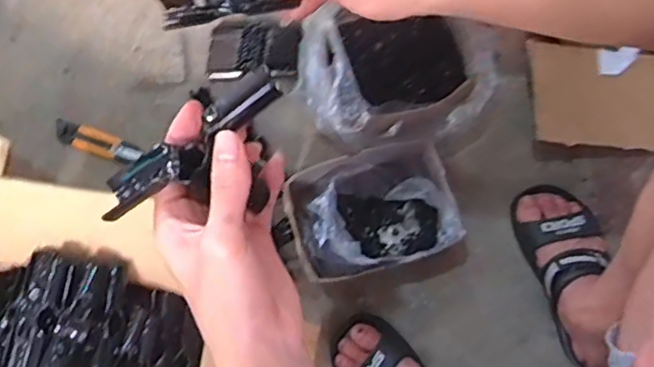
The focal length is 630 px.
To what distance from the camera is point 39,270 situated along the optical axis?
0.707m

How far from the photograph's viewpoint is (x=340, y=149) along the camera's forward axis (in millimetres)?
897

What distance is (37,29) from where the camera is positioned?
38.59 inches

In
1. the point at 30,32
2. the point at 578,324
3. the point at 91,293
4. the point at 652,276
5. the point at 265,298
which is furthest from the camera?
the point at 30,32

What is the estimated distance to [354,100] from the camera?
810 mm

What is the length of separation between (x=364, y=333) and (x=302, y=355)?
0.473m

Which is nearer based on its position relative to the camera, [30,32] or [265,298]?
[265,298]

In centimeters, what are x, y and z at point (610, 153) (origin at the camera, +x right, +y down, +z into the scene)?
(39.2, -4.2, 87.1)

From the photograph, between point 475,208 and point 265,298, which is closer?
point 265,298

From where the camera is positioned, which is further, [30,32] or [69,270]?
[30,32]

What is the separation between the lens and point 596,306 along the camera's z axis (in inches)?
28.44

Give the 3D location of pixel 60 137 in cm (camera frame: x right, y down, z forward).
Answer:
(-39.1, -6.8, 92.4)

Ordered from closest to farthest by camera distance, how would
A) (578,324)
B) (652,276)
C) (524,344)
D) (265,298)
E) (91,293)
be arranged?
(265,298), (652,276), (91,293), (578,324), (524,344)

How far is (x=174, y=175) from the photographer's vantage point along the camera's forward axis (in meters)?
0.381

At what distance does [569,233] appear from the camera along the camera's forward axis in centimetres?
83.0

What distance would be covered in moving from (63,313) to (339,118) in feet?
1.317

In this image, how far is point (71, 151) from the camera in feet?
3.020

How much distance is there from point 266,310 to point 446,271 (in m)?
0.546

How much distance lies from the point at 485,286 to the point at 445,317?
7.3 cm

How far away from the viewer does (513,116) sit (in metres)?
0.924

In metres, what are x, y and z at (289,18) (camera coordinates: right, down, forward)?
(-0.031, -0.135, 0.516)

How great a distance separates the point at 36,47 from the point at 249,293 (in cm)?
80.2

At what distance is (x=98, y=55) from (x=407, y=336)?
0.617 meters
